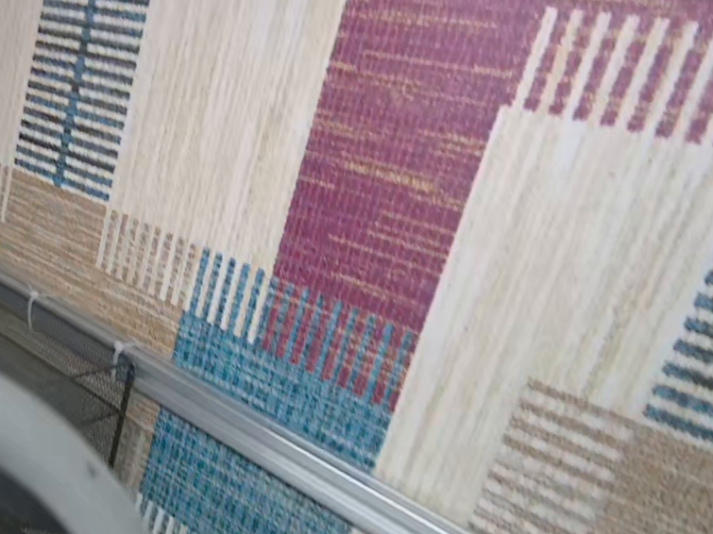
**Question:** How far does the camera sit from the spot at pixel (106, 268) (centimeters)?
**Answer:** I'd say 62 centimeters.

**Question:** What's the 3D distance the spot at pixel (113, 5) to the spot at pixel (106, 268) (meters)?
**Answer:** 0.24 meters

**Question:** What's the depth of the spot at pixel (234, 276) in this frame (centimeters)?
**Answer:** The spot at pixel (234, 276) sits about 57 centimeters away.

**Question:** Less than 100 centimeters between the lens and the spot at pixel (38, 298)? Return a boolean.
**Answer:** true

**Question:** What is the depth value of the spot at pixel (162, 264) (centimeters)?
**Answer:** About 60 centimeters from the camera.

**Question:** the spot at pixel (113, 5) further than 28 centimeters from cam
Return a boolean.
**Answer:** true

